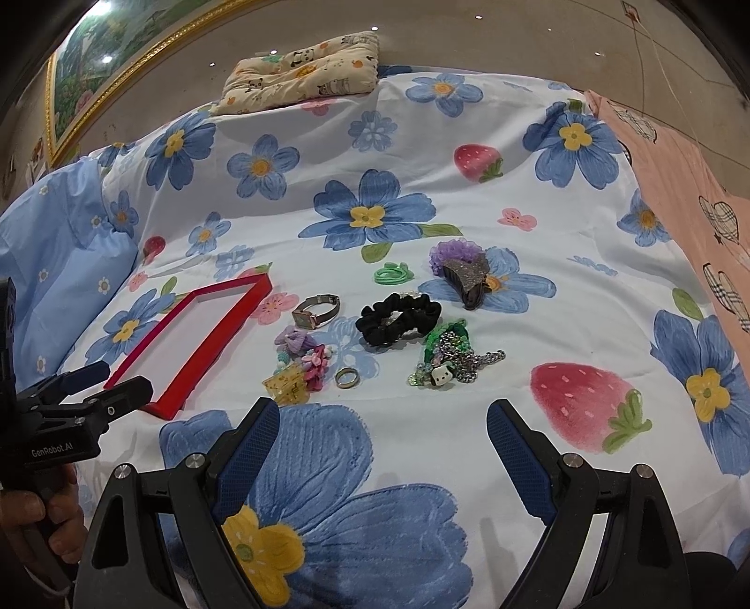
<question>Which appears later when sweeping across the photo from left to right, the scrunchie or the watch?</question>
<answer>The scrunchie.</answer>
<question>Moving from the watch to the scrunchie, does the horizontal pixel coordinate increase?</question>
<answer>Yes.</answer>
